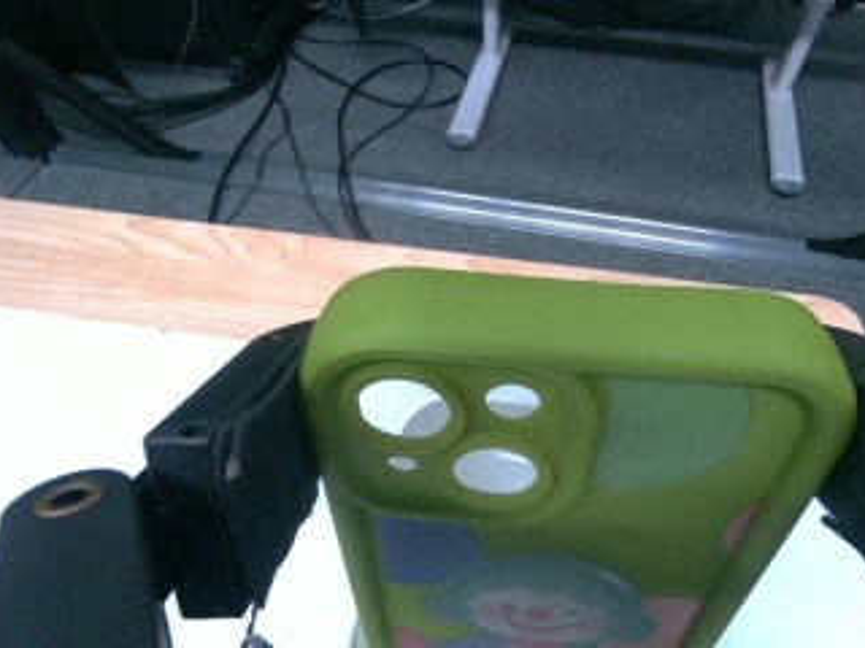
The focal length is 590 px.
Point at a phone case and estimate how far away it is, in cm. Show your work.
Location: (582, 433)
Opposite edges: (320, 459), (833, 459)
Apparent span = 833 - 320 = 513 px
Physical span ~ 7.0 cm
Distance = focal length * physical span / apparent span = 590 * 7.0 / 513 = 8.1 cm
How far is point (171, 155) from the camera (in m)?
1.323
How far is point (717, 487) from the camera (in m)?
0.083
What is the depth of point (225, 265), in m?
0.378
